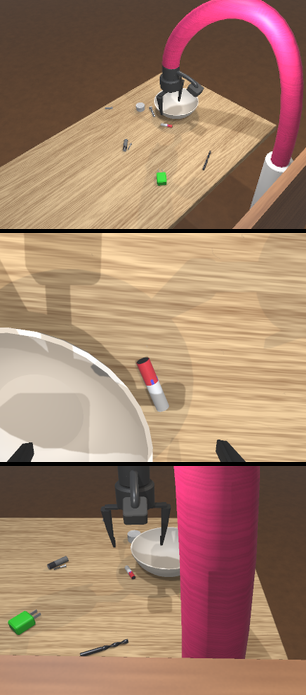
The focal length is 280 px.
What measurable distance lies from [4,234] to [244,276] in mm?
164

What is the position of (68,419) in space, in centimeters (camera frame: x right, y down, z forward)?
(-6.8, 5.8, 22.0)

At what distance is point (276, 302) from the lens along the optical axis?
0.210 m

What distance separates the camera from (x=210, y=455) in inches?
9.83

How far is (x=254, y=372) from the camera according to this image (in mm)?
227

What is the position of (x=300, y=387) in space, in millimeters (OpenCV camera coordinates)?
(117, 32, 236)

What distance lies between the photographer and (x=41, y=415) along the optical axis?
0.710ft

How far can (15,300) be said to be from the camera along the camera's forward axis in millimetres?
190

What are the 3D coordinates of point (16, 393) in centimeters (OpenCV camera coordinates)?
(-10.6, 3.6, 20.8)

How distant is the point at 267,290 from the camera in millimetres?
207

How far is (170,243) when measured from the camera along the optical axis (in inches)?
7.44

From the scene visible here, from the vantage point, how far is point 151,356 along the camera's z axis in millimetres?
214

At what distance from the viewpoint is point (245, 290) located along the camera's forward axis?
0.672 ft
